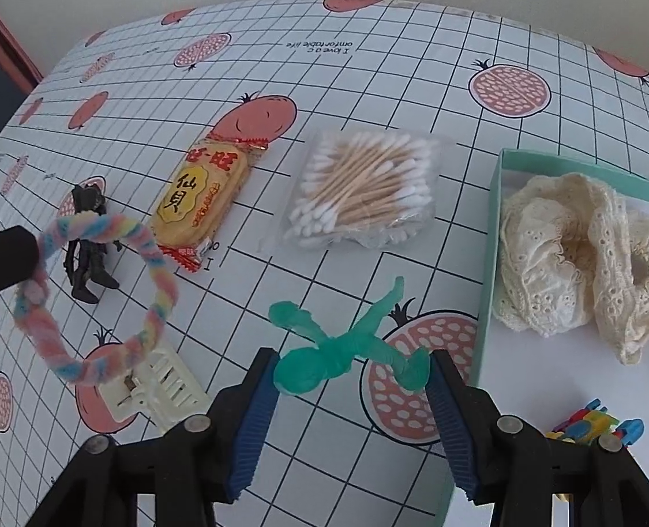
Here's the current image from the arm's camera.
Of the pair the teal tray at <493, 261> and the spot at <479, 415>, the one farther out is the teal tray at <493, 261>.
Taking depth into account, the spot at <516, 403> and the teal tray at <493, 261> are 6.8 cm apart.
In the real scene, the yellow snack packet at <201, 202> and the spot at <520, 431> are separated by 19.1 cm, point to point.
From where the picture was taken, the yellow snack packet at <201, 202> is about 19.8 cm away.
For the spot at <520, 431> versus the spot at <225, 285>, closer to the camera is the spot at <520, 431>.
Seen from the camera, of the spot at <186, 218> and the spot at <516, 403> the further one is the spot at <186, 218>.
